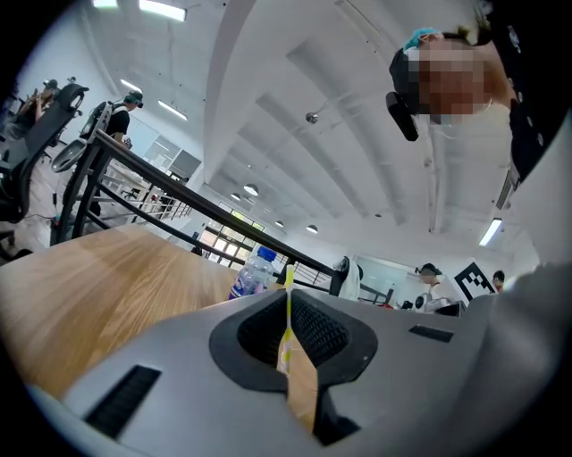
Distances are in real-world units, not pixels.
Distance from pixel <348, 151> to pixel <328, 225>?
4.33 m
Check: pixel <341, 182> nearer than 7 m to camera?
yes
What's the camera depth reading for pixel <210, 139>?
2.26 m
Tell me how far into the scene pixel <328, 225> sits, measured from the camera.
6.93 m
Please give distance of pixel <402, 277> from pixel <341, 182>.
4.56 m
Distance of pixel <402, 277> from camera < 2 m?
no
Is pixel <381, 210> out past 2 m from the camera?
yes
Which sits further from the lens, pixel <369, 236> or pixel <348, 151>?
pixel <369, 236>
